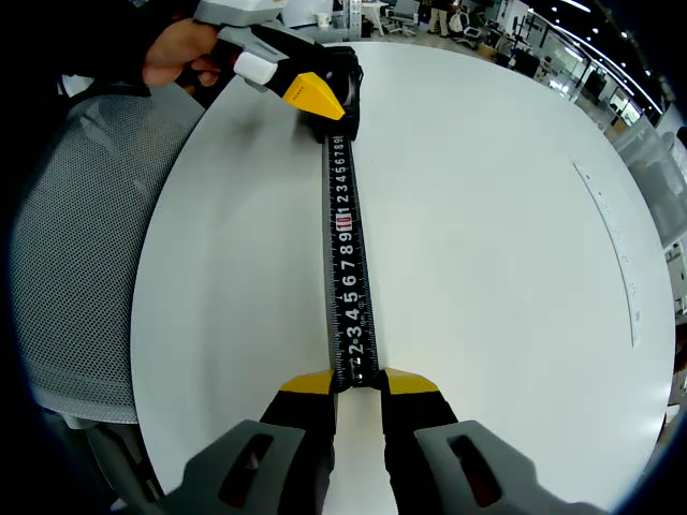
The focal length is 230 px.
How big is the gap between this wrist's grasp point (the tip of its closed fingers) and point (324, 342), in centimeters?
2.6

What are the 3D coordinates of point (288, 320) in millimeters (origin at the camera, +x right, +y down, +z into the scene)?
(-40, 36, 139)

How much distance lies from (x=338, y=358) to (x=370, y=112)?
245 mm

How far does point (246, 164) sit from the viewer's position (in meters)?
0.190

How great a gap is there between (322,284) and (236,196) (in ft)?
0.370

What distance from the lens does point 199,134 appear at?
225 mm

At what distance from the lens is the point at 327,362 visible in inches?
5.09

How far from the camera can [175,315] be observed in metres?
0.139

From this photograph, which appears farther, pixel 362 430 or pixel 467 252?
pixel 467 252

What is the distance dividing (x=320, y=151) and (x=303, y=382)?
186 millimetres

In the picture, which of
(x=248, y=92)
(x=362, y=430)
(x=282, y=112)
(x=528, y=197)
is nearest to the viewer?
(x=362, y=430)

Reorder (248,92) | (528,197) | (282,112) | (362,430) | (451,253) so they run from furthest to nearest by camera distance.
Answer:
(248,92)
(282,112)
(528,197)
(451,253)
(362,430)

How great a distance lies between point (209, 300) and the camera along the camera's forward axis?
0.143m

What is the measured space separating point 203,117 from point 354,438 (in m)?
0.432

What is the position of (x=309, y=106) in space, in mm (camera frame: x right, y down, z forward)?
(-33, -124, 146)

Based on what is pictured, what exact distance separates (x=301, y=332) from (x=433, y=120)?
25.3 centimetres

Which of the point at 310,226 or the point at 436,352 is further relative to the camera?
the point at 310,226

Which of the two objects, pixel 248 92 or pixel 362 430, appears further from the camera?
pixel 248 92

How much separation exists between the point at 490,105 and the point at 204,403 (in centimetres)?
48.8

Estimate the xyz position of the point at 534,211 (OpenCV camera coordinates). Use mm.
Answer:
(181, -52, 168)

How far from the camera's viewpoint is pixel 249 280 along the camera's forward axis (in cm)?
14.9

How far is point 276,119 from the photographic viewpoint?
21.7 centimetres

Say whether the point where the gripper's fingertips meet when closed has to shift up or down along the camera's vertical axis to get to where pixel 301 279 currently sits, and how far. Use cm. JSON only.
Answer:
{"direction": "up", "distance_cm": 5.2}

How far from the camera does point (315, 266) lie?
0.151m

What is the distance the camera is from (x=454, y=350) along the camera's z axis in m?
0.130

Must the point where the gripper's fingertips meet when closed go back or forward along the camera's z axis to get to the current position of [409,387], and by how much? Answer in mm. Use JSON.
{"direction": "back", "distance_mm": 42}

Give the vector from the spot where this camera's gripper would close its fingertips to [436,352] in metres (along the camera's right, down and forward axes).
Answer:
(0.050, -0.006, 0.004)
